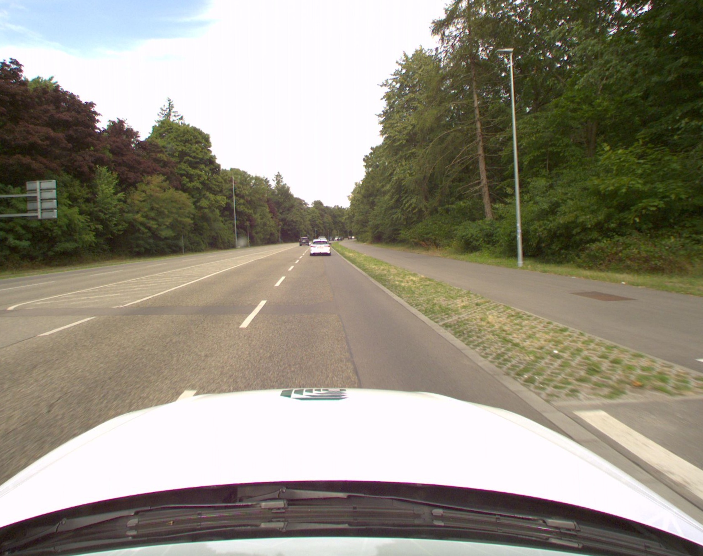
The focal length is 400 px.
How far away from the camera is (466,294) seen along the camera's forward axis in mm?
10373

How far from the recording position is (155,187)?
3861 centimetres

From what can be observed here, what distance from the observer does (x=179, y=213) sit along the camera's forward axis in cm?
4271

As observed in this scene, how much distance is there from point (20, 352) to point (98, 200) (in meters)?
31.0

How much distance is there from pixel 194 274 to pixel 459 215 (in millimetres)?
21269

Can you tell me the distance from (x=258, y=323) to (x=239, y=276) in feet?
30.1

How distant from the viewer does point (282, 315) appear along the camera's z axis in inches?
316

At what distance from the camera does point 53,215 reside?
20.9 meters

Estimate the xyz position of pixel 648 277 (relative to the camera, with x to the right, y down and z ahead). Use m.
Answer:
(7.72, -0.08, 11.62)

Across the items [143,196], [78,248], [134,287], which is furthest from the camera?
[143,196]

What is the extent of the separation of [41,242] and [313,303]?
27241 millimetres

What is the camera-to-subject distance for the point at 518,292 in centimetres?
1044

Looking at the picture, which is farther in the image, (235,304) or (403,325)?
(235,304)

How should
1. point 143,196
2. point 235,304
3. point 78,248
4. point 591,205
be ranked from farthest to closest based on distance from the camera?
point 143,196 > point 78,248 > point 591,205 > point 235,304

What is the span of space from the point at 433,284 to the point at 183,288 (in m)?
7.83

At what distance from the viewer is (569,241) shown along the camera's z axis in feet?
53.3

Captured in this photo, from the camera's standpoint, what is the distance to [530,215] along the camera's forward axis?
1794cm

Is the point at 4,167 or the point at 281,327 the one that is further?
the point at 4,167

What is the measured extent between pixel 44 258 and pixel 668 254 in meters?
32.9

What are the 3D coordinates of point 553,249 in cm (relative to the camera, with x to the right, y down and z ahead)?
(792, -119, 1703)

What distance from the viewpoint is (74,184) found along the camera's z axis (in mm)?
29279

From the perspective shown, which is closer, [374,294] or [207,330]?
[207,330]

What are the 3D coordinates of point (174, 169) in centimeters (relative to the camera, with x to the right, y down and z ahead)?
(-2287, -1364, 4813)
